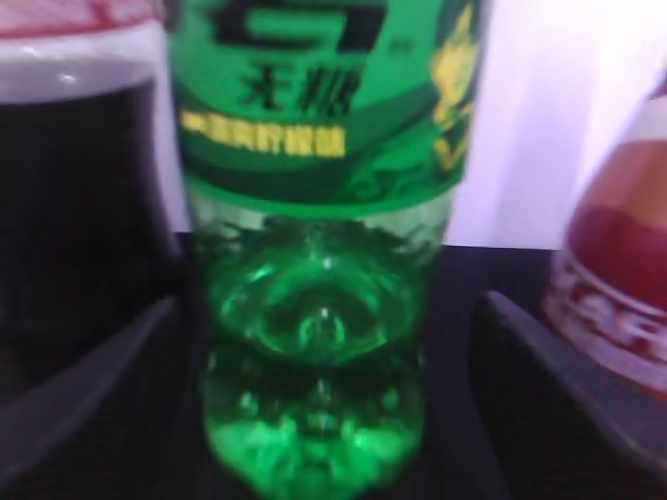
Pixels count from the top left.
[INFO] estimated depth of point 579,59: 25.1 cm
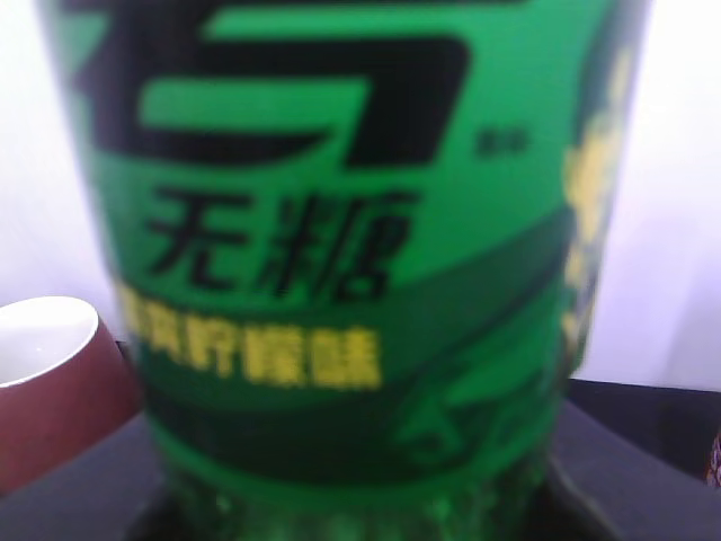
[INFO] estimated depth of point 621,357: 39.8 cm
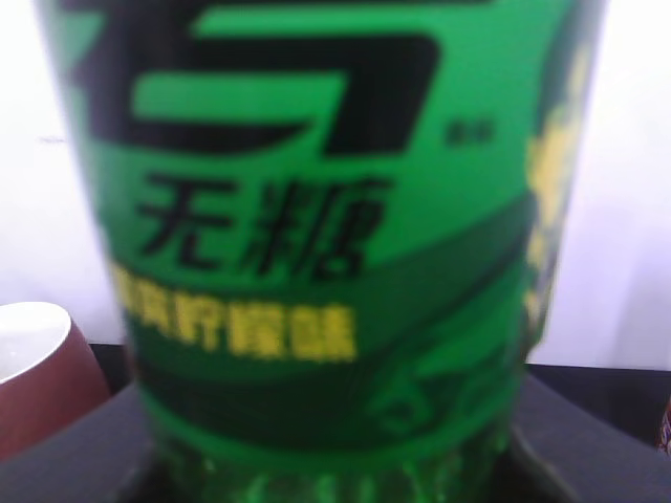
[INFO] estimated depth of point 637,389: 37.4 cm
